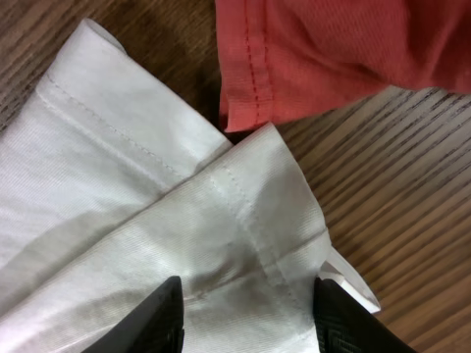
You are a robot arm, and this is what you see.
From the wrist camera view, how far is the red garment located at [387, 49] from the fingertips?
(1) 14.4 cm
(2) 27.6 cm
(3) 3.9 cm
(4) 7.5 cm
4
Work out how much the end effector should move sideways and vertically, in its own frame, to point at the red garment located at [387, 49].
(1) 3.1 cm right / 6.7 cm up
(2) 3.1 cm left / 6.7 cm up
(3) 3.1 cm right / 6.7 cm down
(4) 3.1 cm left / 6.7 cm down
1
